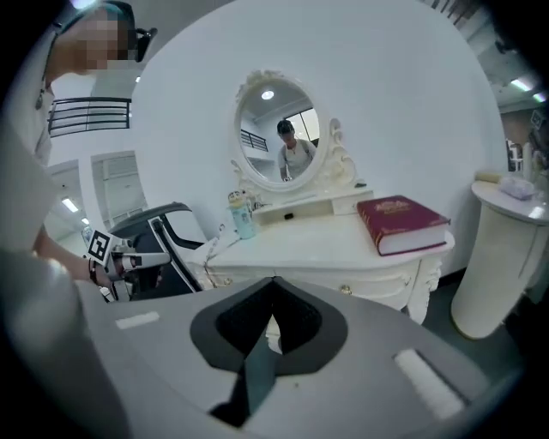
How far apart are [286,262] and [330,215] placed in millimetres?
305

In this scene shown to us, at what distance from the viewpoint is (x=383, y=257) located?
211 mm

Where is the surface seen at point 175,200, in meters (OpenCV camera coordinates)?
(-0.961, -0.151, 1.094)

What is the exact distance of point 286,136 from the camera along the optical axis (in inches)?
24.86

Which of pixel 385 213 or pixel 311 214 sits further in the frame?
pixel 311 214

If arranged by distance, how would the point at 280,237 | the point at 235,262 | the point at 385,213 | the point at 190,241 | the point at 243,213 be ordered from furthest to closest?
the point at 190,241 > the point at 243,213 > the point at 280,237 > the point at 235,262 > the point at 385,213

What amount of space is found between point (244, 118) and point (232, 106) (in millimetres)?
109

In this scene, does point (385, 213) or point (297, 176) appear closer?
point (385, 213)

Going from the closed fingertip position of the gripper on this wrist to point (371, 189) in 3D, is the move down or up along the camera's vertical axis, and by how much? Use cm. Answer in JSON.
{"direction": "up", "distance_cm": 15.9}

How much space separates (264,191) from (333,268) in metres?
0.557

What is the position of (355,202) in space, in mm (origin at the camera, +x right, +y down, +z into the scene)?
(315, -49, 450)

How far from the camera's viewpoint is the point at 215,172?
80.7 centimetres

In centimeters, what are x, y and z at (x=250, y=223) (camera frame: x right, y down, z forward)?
(-10.3, 3.5, 58.4)

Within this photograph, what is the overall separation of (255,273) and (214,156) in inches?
29.95

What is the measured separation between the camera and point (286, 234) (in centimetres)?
49.5

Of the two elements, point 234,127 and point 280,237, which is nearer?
point 280,237

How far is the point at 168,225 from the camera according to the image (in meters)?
0.655

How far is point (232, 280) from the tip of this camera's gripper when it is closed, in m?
0.434

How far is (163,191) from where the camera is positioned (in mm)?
1094

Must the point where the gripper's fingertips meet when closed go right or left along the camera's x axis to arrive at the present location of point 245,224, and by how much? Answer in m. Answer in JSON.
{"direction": "left", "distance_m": 0.116}

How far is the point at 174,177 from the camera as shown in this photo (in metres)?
1.003

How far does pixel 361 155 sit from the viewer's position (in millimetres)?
484

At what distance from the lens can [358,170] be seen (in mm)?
508

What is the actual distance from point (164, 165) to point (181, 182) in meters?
0.363

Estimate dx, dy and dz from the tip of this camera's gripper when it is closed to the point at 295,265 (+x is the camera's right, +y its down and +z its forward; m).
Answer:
(0.063, 0.074, 0.210)

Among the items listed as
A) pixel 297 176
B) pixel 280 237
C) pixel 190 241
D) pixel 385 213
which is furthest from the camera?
pixel 190 241

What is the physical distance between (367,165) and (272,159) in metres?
0.487
